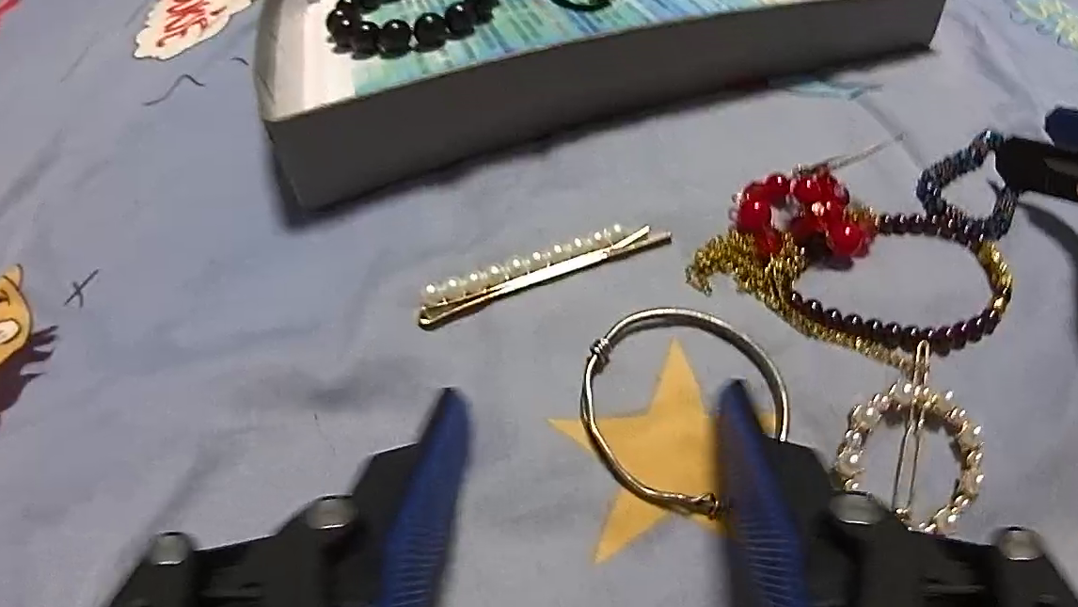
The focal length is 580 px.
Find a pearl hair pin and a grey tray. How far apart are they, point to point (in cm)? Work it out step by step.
Pearl hair pin: pixel (539, 260), depth ≈ 15.3 cm
Grey tray: pixel (595, 87), depth ≈ 18.2 cm
Gap across the image ≈ 5.8 cm
Depth gap = 18.2 − 15.3 = 2.9 cm
Distance = √(gap across the image² + depth gap²) = √(5.8² + 2.9²) = 6.5 cm
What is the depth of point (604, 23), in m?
0.245
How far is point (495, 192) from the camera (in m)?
0.172
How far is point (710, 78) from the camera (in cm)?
19.9
